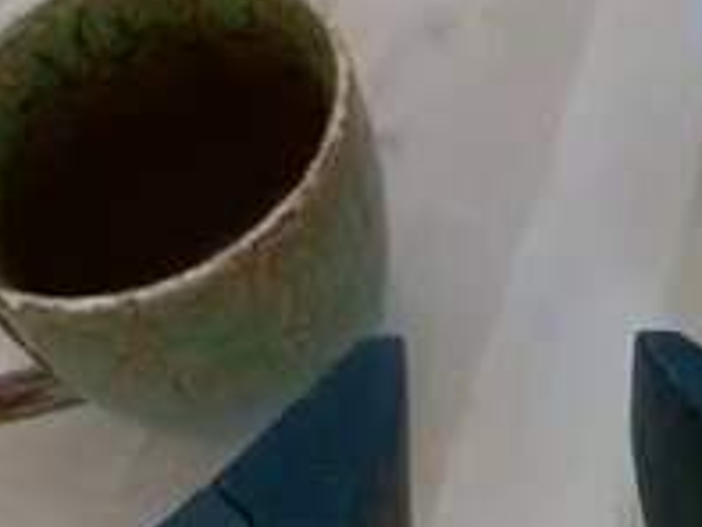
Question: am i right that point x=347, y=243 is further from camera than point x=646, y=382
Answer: Yes

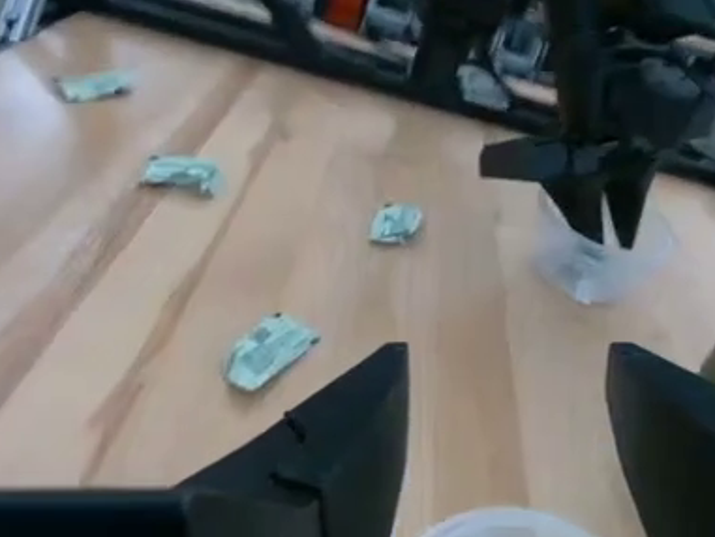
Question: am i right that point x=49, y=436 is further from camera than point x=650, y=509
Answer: Yes

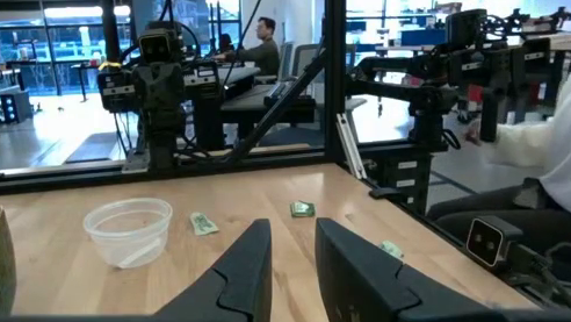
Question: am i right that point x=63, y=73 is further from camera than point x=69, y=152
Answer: Yes

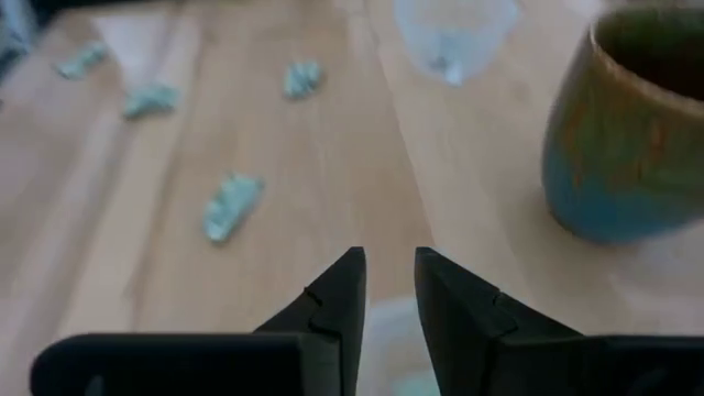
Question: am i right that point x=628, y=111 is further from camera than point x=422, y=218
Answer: No

